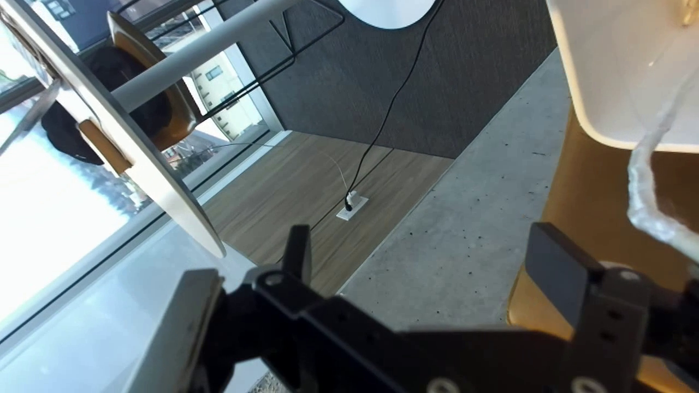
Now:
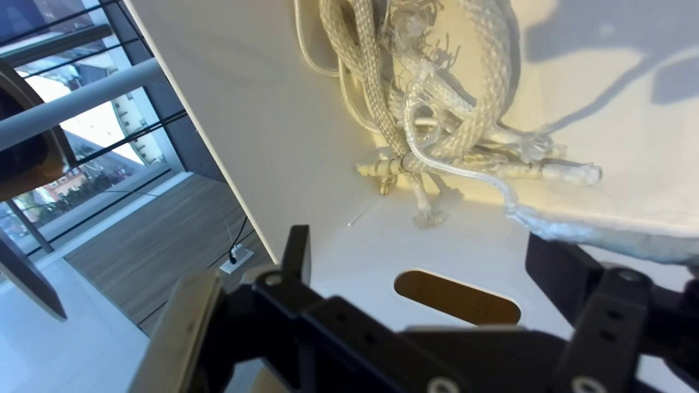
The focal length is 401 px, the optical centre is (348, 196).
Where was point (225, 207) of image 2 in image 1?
[330, 159]
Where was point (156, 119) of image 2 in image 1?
[252, 77]
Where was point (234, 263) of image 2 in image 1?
[349, 210]
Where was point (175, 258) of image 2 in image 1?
[290, 210]
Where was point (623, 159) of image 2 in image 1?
out of view
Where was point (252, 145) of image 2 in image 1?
out of view
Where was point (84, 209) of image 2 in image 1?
[199, 173]
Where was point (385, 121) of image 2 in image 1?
out of view
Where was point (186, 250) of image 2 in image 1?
[299, 202]
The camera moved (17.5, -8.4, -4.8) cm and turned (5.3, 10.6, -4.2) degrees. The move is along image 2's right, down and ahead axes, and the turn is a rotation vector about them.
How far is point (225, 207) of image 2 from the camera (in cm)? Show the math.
Same point in image 1: (330, 159)
Lens distortion: small
Corrected for the turn = (330, 159) rotated by (-5.3, -10.6, 4.2) degrees = (256, 192)
Parallax in x = 256 - 225 = 31 px
Pixels from centre = 256 - 348 = -92 px
Depth = (focal length * move right - pixels from centre * move ahead) / parallax = (401 * 17.5 - (-92) * (-4.8)) / 31 = (7017.5 - 441.6) / 31 = 6575.9 / 31 = 212.1 cm
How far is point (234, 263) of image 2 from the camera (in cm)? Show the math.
Same point in image 1: (349, 210)
Lens distortion: small
Corrected for the turn = (349, 210) rotated by (-5.3, -10.6, 4.2) degrees = (271, 245)
Parallax in x = 271 - 234 = 37 px
Pixels from centre = 271 - 348 = -77 px
Depth = (focal length * move right - pixels from centre * move ahead) / parallax = (401 * 17.5 - (-77) * (-4.8)) / 37 = (7017.5 - 369.6) / 37 = 6647.9 / 37 = 179.7 cm
